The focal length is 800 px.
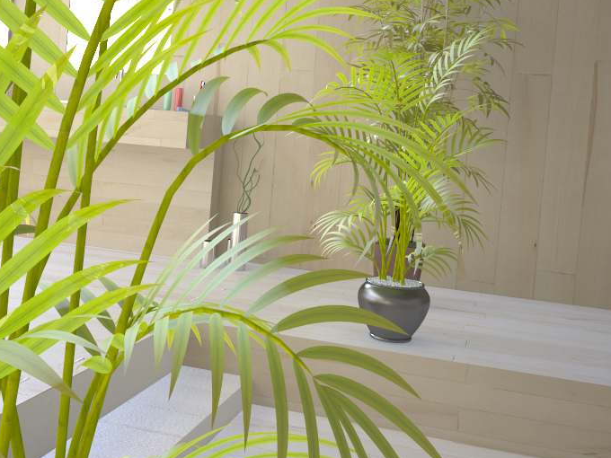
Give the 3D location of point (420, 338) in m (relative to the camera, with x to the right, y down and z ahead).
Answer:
(0.42, 0.40, 3.00)

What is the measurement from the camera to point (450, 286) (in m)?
4.06

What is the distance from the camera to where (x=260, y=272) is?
0.67 m

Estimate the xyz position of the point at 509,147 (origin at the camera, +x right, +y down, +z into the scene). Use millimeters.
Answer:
(996, -399, 3918)

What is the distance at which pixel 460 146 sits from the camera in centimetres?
296

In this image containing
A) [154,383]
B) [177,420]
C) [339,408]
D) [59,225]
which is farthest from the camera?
[154,383]

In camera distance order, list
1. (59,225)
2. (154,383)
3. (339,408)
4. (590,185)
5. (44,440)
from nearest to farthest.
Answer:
(59,225) < (339,408) < (44,440) < (154,383) < (590,185)

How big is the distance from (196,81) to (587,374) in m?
2.52

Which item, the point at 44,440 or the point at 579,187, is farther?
the point at 579,187

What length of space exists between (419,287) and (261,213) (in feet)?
5.16

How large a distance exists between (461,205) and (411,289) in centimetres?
128

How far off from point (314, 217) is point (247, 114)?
66 centimetres

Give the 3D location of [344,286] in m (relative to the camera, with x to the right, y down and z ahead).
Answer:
(0.18, 0.27, 3.86)

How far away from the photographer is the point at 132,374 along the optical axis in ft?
8.42

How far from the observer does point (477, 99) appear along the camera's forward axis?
3606 millimetres

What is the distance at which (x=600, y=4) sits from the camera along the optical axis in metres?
3.75

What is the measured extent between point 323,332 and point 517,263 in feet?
4.66

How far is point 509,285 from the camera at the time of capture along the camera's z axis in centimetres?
399

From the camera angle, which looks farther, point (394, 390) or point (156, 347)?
point (394, 390)

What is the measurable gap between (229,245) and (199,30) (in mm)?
3315

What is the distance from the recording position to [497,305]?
374cm

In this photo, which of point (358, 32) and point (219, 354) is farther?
point (358, 32)

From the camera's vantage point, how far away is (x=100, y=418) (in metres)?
2.39
